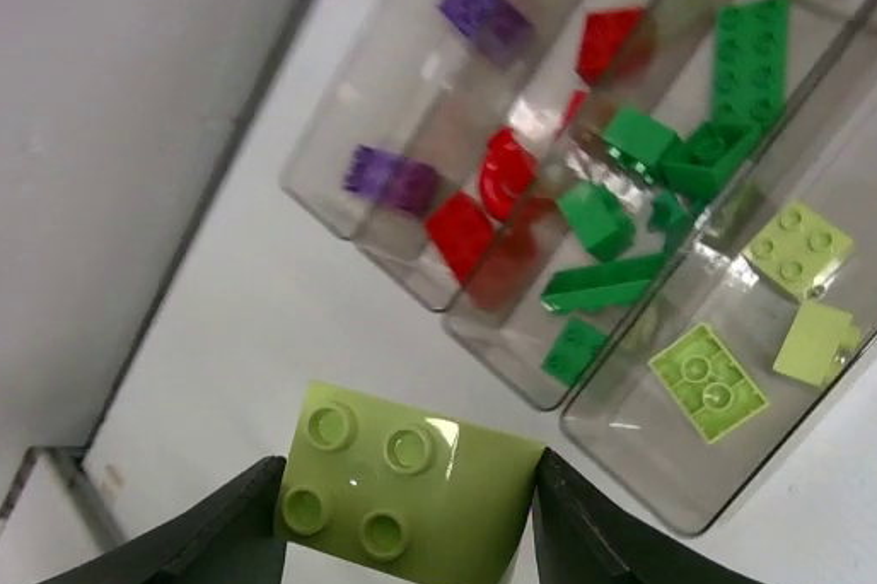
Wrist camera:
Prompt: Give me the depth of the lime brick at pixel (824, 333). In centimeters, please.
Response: The lime brick at pixel (824, 333) appears at a camera distance of 27.0 cm.

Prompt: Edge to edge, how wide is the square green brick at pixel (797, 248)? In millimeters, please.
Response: The square green brick at pixel (797, 248) has a width of 35 mm.

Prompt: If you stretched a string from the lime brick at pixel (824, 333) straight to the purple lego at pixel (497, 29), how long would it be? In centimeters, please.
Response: distance from the lime brick at pixel (824, 333) to the purple lego at pixel (497, 29) is roughly 22.2 cm

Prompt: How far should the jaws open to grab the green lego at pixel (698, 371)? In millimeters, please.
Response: The green lego at pixel (698, 371) measures 31 mm across.

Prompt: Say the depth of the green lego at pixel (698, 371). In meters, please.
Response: From where the picture was taken, the green lego at pixel (698, 371) is about 0.312 m away.

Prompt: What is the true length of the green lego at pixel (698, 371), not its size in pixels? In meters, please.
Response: Judging from the image, the green lego at pixel (698, 371) is about 0.047 m long.

